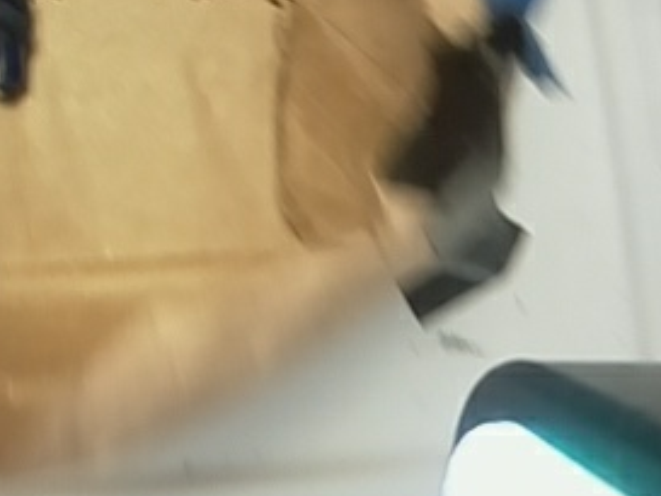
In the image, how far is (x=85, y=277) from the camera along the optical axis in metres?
0.246

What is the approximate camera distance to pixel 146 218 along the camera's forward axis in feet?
0.820

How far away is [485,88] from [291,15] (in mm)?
129

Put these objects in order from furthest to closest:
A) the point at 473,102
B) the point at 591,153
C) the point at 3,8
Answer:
the point at 591,153
the point at 3,8
the point at 473,102

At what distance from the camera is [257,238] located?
0.257m

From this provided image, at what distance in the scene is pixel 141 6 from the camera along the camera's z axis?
0.253 m

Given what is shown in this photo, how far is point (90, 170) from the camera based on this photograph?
247 mm

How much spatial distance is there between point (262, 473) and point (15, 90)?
0.475 feet

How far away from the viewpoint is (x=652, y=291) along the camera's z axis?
0.287m

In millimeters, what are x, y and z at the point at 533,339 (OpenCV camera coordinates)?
(64, 29, 277)

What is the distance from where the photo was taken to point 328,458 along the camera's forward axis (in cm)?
26.2

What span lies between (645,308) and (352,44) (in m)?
0.127

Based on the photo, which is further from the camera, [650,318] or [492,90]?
[650,318]

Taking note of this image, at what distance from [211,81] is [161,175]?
0.035 m

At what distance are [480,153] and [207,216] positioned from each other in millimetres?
124

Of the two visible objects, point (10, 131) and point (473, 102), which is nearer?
point (473, 102)

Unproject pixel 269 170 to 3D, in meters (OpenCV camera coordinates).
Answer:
(-0.018, -0.024, 0.259)

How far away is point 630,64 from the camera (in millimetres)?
290

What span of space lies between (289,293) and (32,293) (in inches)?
5.30

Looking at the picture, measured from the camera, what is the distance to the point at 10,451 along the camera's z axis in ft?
0.406

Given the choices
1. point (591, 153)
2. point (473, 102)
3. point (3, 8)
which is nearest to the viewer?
point (473, 102)

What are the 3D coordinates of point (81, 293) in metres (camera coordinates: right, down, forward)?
(-0.077, 0.016, 0.245)

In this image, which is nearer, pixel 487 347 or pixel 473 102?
pixel 473 102
